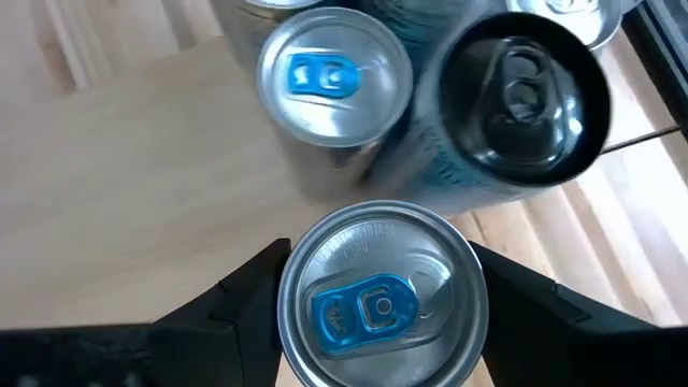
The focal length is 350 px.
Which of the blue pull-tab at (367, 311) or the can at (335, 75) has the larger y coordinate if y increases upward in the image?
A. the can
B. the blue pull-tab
A
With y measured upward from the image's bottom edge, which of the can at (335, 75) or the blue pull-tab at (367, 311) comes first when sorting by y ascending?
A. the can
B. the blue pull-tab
B
